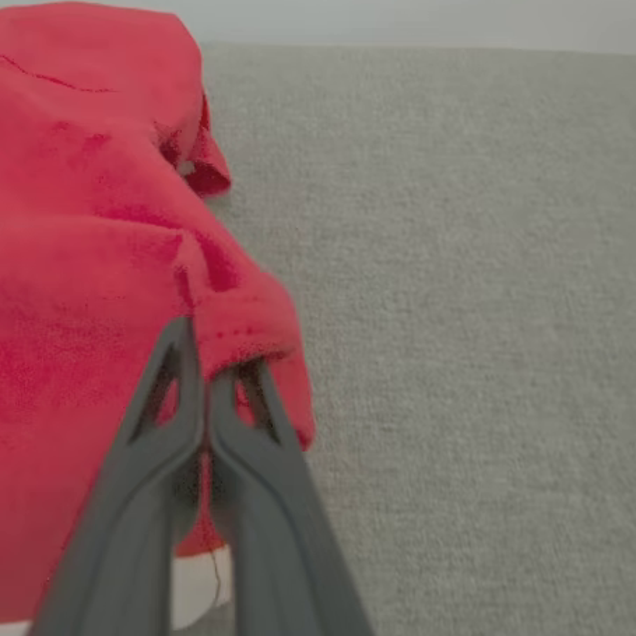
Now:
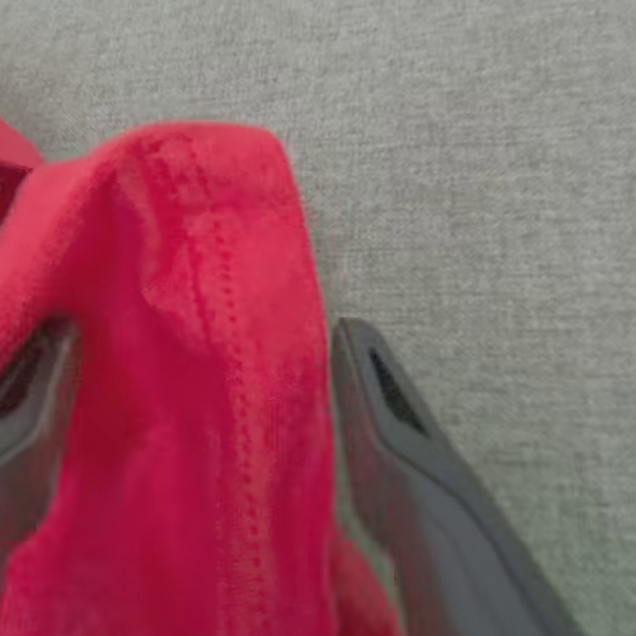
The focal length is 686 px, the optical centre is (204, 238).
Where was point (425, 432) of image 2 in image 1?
on the gripper
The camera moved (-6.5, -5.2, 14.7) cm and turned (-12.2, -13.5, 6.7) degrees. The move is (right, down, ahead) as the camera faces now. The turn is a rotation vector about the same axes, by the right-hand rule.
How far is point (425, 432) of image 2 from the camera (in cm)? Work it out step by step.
Match in image 1: it moves with the camera, so can't triangulate
Depth ≈ 8.3 cm
